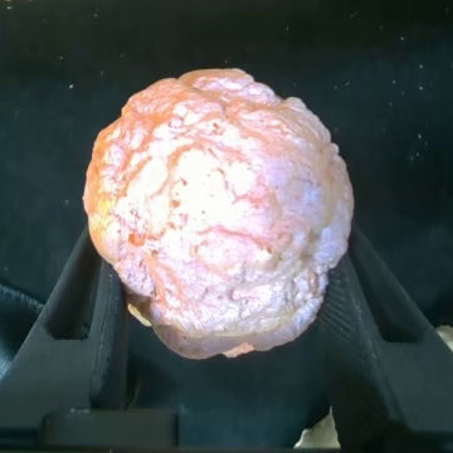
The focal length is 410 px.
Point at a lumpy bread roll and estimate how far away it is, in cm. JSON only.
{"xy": [219, 189], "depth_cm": 7.6}
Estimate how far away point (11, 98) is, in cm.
11.9
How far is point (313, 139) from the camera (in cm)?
8.3
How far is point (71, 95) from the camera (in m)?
0.118
